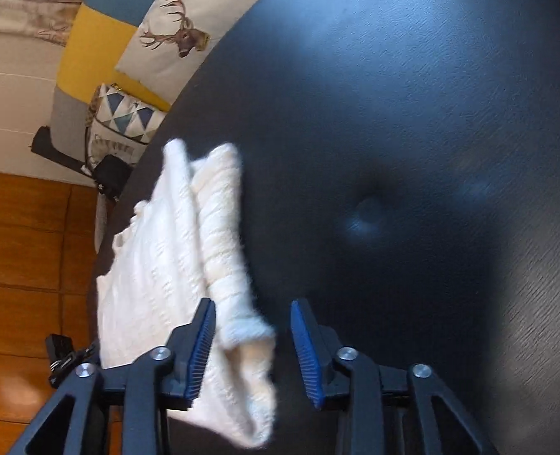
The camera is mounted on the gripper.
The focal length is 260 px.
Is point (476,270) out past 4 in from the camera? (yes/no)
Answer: No.
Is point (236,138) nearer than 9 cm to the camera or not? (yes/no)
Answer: No.
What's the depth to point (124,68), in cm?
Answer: 60.5 cm.
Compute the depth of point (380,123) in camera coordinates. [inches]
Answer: 4.1 in.
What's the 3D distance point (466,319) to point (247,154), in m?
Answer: 0.157 m.
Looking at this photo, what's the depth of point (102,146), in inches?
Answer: 31.2 in.
